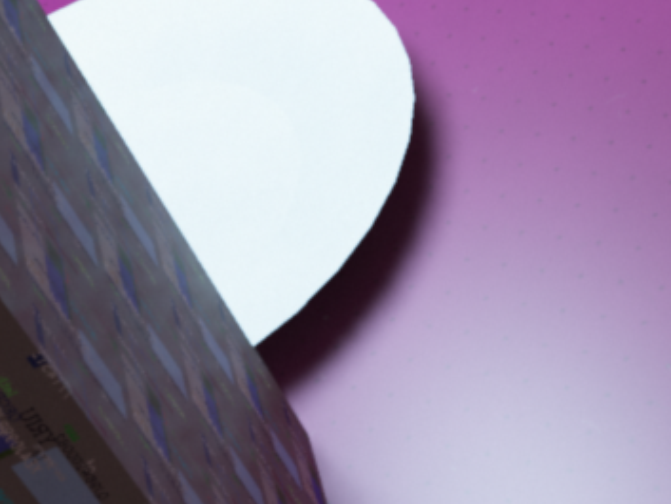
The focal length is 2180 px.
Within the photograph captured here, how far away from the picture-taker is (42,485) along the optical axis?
19.96 inches

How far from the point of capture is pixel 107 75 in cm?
98.4

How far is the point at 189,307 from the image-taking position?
67.8 cm

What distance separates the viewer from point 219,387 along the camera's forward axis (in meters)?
0.669

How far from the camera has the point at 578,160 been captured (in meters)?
0.844

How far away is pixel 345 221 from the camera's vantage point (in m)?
0.844

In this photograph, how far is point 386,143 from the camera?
0.862 meters

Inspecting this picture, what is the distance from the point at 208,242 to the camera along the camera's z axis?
0.887 meters

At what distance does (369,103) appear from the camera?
889mm
